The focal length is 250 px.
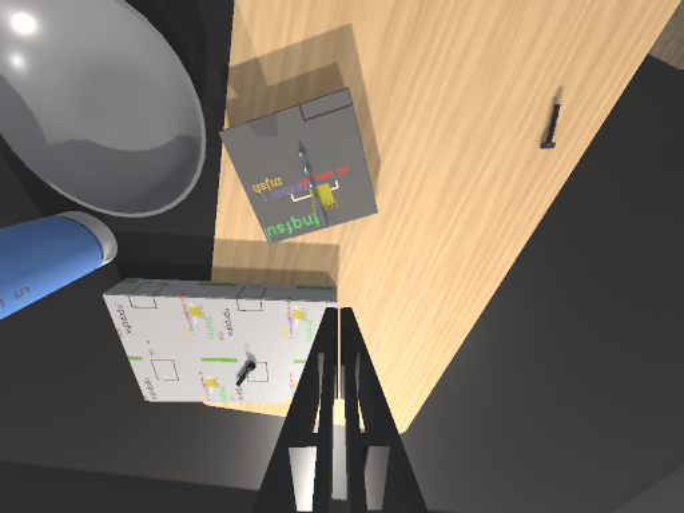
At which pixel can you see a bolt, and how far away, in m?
[246,373], 0.258 m

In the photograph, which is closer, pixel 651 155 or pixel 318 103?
pixel 318 103

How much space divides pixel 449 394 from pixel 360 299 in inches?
8.03

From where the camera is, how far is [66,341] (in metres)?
0.278

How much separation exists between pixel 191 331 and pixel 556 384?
45.9 cm

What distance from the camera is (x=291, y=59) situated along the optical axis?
6.96 inches

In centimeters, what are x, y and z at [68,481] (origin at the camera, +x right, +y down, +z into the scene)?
(-44.0, 36.2, 39.6)

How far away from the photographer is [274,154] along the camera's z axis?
7.18 inches

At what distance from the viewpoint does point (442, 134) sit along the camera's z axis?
0.657ft

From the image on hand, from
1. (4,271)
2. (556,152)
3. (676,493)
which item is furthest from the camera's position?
(676,493)

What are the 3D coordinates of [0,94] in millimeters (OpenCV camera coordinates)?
(-225, -107, 162)

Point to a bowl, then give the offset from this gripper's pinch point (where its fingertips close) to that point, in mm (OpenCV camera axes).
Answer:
[99, 104], offset (-178, -144, 66)

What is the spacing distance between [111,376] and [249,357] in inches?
7.72

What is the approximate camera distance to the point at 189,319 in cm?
23.5

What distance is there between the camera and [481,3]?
167mm

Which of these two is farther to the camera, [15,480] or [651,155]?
[15,480]

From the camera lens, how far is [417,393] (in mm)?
331

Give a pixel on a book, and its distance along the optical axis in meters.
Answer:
(217, 337), 0.245 meters

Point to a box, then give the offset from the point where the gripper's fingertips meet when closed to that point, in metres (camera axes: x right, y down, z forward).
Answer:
(283, 170), offset (-0.043, -0.097, 0.071)

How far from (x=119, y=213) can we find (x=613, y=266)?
46.7 cm

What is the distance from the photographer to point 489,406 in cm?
35.0
